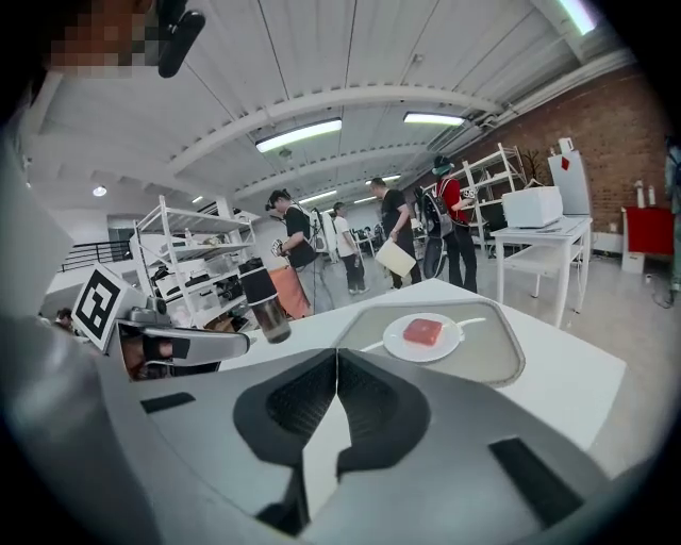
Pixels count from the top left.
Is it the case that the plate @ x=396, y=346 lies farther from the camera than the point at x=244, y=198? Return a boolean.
False
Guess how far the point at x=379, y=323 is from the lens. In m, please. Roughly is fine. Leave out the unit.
0.4
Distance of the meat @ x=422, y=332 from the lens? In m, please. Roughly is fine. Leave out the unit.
0.3
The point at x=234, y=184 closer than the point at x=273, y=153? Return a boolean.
False
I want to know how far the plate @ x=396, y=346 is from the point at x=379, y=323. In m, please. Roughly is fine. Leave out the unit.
0.1
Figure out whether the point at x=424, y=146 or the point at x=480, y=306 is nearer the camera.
point at x=480, y=306
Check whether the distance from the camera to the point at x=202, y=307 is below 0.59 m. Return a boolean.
False
